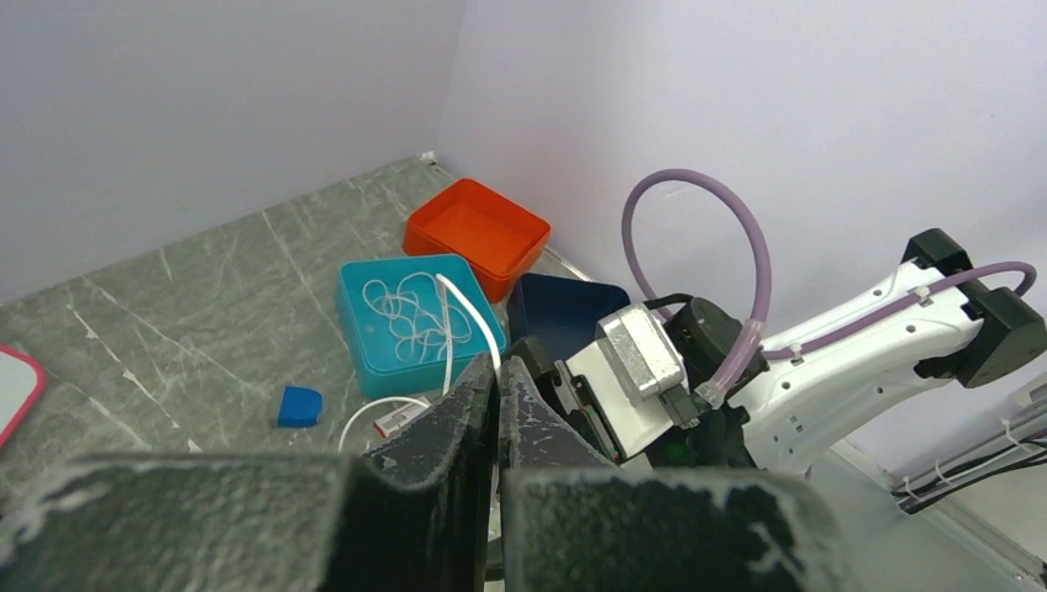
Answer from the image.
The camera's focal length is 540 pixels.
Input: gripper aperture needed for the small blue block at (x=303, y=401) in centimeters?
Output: Approximately 4.2 cm
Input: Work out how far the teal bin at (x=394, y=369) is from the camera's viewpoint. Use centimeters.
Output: Approximately 62.2 cm
